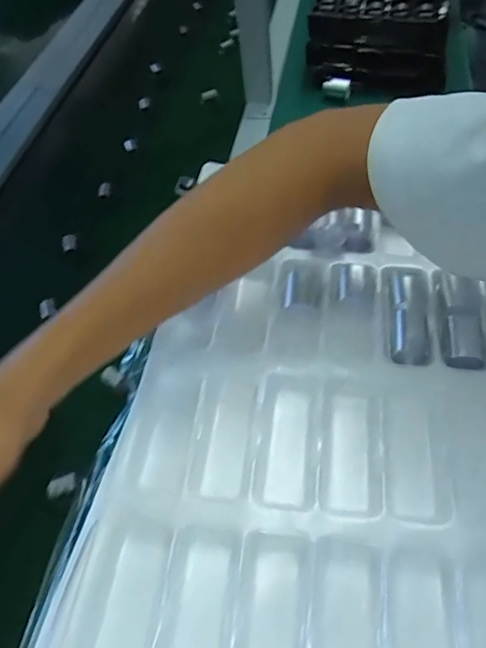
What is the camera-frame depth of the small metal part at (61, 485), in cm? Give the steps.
Edge pixels: (46, 491), (77, 481)
Physical size across the line of sight ≈ 2.8 cm
Size in pixels = √((77 − 46)² + (491 − 481)²) = 33 px
Focal length ≈ 490 px
Distance from the camera = focal length × physical size / size in pixels = 490 × 2.8 / 33 = 41.6 cm
